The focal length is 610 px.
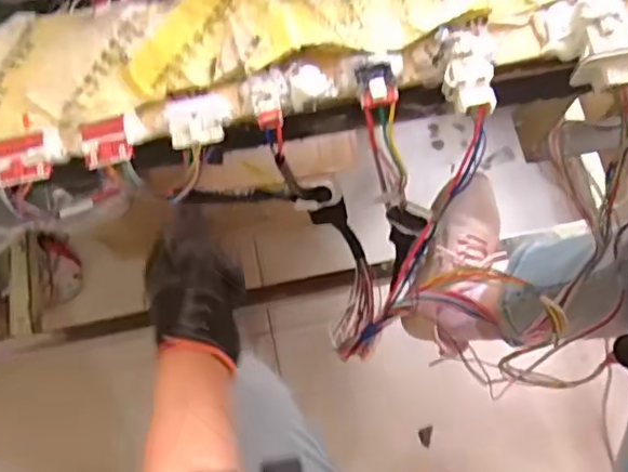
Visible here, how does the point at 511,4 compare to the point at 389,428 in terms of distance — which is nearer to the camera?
the point at 511,4

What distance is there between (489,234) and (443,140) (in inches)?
16.21

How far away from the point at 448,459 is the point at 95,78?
35.35 inches

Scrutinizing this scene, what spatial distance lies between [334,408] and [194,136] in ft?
2.860

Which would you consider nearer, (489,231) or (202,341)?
(202,341)

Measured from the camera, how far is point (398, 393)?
42.33 inches

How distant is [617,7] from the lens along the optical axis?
13.21 inches

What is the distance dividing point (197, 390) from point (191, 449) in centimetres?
3.7

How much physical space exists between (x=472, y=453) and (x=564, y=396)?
184mm

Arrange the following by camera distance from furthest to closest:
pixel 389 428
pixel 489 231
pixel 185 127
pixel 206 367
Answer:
pixel 389 428, pixel 489 231, pixel 206 367, pixel 185 127

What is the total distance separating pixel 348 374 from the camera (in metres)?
1.112

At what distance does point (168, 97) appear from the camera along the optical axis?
34.7 cm

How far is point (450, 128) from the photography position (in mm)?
1222

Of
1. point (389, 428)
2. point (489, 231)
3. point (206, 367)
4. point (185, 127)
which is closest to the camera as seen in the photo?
point (185, 127)

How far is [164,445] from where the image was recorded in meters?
0.371

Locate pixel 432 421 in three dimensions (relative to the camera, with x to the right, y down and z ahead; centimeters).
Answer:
(20.6, 32.1, 104.4)

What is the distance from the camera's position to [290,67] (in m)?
0.345

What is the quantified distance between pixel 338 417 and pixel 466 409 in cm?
23.3

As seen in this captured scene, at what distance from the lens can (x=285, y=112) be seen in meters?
0.346

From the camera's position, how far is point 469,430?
3.371 feet

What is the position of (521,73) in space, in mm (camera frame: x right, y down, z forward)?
(127, -99, 366)

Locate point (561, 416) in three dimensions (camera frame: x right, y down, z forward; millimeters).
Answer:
(422, 307, 1016)

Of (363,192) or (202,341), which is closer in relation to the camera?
(202,341)
